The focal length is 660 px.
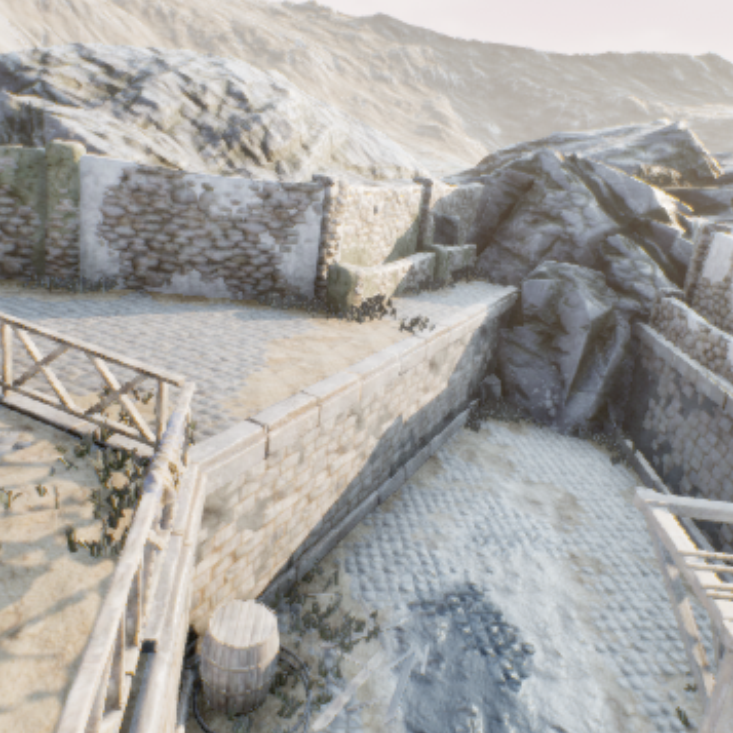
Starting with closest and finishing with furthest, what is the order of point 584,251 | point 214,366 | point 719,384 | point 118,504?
point 118,504 < point 214,366 < point 719,384 < point 584,251

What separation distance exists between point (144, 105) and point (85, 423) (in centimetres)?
1575

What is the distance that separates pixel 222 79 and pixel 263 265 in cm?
1245

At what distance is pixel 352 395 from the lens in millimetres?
11855

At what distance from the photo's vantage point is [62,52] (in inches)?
934

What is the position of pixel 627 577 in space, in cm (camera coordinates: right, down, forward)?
(518, 414, 1300)

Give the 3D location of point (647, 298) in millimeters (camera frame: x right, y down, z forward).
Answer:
(8660, -2120, 19655)

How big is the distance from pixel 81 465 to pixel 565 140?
2792cm

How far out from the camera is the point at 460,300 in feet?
63.5

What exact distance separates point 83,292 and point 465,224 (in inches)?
587

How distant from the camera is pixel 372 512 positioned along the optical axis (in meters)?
14.2

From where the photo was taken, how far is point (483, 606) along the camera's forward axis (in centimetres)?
1175

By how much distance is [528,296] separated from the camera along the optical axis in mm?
20297

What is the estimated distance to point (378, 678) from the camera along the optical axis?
32.8ft

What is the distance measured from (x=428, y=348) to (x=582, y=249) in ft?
28.5

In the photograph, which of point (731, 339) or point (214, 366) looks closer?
point (214, 366)

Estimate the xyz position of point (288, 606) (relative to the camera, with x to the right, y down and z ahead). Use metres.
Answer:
(-1.26, 3.95, 11.24)

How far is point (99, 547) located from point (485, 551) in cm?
847

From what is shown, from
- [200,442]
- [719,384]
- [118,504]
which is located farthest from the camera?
[719,384]

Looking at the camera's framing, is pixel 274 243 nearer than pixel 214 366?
No

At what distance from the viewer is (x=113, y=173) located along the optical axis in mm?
15071

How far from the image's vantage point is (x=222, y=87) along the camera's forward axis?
79.5 feet

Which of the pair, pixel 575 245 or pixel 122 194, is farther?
pixel 575 245
